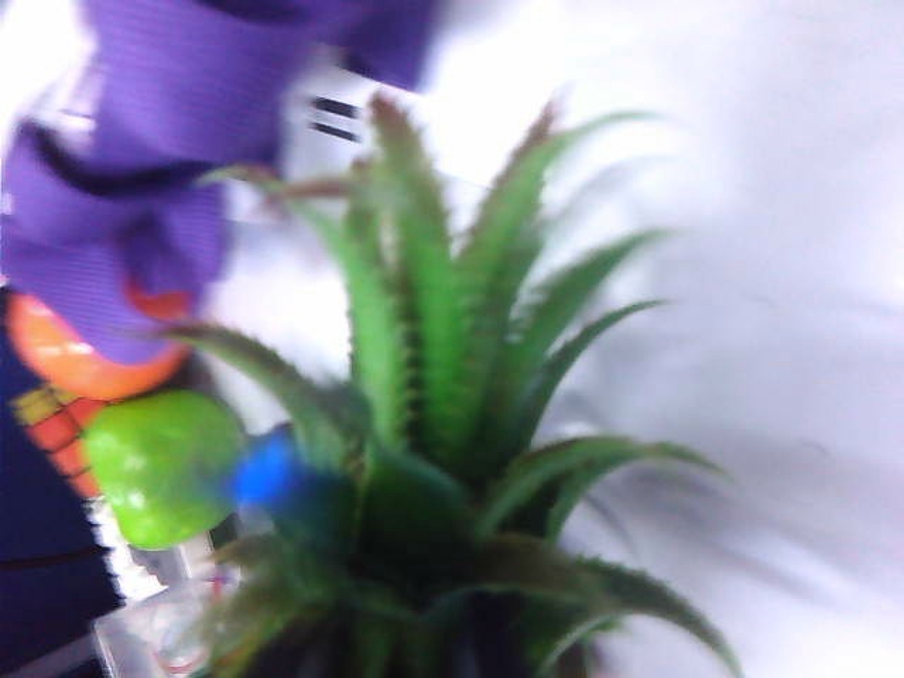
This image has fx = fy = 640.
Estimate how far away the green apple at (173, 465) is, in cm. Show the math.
True span ≈ 7.5 cm
Edges: (143, 397), (203, 531)
Span in the image = √((203 - 143)² + (531 - 397)²) = 147 px
Distance from the camera = focal length × true span / span in the image = 640 × 7.5 / 147 = 32.7 cm
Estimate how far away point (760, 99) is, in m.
0.09
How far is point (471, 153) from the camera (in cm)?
14.0
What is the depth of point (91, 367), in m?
0.30
